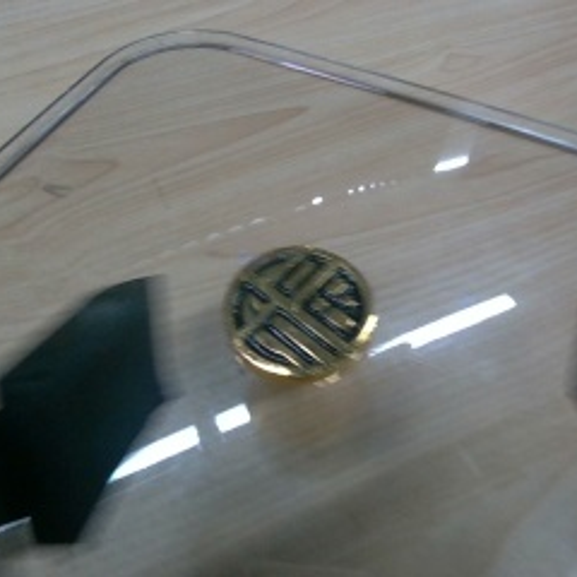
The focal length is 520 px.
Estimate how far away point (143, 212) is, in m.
0.17
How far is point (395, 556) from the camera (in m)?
0.12
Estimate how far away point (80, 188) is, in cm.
17.4
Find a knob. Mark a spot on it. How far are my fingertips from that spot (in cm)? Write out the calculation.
Where the fingertips would meet: pixel (369, 323), depth ~ 11.4 cm
Knob: pixel (304, 311), depth ~ 11.3 cm
Forward = object depth - fingertip depth = 11.3 - 11.4 = -0.1 cm
Right of the fingertips ~ -1.4 cm
Down from the fingertips ~ -0.3 cm
Total distance = sqrt(forward**2 + right**2 + down**2) = sqrt((-0.1)**2 + (-1.4)**2 + (-0.3)**2) = 1.4 cm
